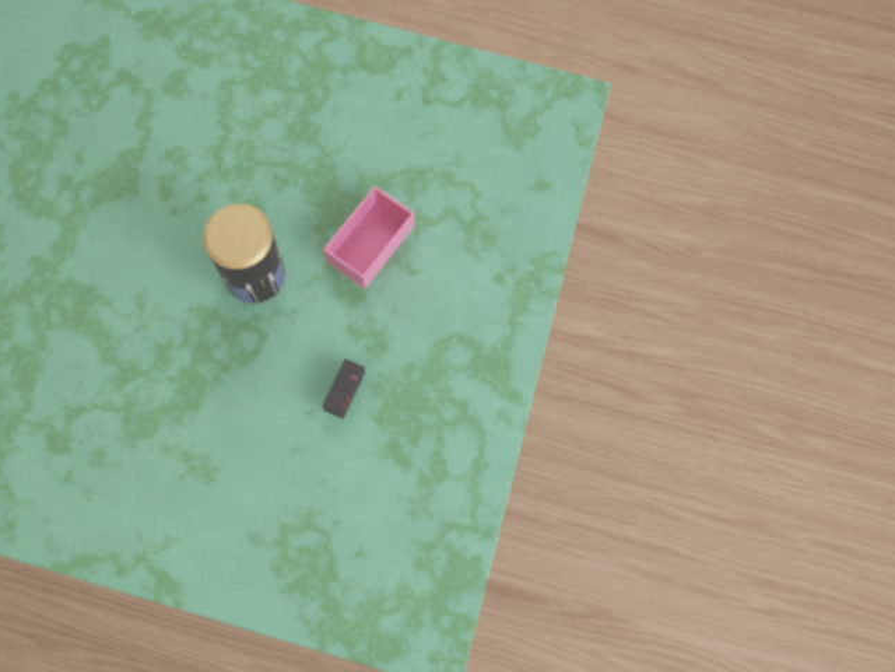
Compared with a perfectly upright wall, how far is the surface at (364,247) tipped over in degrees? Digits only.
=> 90
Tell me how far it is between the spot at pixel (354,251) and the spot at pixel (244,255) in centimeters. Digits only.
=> 16.4
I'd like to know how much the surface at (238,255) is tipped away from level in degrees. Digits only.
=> 1
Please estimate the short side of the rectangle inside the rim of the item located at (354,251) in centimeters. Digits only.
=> 4.9
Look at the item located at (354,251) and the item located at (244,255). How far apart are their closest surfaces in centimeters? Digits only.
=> 4.5
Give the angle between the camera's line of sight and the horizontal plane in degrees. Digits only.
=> 75
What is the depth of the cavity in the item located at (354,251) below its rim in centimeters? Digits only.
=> 3.6
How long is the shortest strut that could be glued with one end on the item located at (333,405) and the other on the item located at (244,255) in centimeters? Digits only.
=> 10.7
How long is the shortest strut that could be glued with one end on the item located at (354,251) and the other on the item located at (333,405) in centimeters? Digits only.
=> 8.5
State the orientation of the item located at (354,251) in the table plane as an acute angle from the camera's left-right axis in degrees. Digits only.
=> 54
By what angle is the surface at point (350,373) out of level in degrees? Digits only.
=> 1
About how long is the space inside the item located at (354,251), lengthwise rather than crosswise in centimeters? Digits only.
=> 8.6
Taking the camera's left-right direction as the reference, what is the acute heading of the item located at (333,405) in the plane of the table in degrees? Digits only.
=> 67
